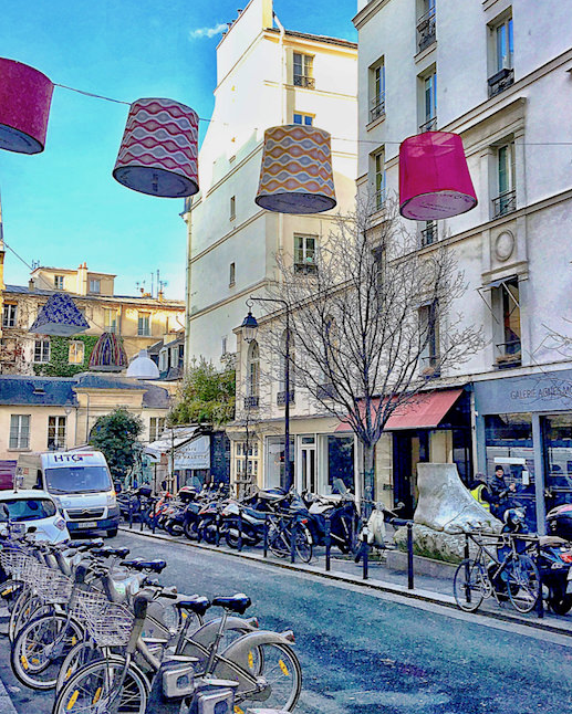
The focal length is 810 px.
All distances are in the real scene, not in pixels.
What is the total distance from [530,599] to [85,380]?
141 feet

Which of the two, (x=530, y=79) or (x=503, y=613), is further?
(x=530, y=79)

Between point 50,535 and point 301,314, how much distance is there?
8.99 m

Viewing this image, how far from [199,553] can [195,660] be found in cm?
1333

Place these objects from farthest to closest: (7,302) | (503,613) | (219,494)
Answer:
(7,302) → (219,494) → (503,613)

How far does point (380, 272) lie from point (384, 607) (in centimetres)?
1000

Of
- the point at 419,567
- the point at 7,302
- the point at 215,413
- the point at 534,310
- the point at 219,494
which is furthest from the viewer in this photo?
the point at 7,302

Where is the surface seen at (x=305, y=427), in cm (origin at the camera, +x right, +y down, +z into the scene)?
(72, 252, 2921)

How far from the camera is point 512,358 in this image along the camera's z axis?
62.7 feet

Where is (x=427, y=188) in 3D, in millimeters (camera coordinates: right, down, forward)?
(1652, -1969, 9316)

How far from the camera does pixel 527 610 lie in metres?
9.65

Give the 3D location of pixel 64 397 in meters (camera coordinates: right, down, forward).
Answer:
(-13.24, 2.39, 49.22)

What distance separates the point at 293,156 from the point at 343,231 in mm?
11538

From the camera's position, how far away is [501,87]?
2041 cm

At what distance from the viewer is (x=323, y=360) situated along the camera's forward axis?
18185mm

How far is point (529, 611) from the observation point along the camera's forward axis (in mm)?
9685

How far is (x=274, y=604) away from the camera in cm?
1071

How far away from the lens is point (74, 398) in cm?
4916

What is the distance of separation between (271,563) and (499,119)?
12344mm

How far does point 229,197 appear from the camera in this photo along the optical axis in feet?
134

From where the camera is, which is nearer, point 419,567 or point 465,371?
point 419,567

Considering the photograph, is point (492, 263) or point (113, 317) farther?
point (113, 317)

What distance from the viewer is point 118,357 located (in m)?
33.1
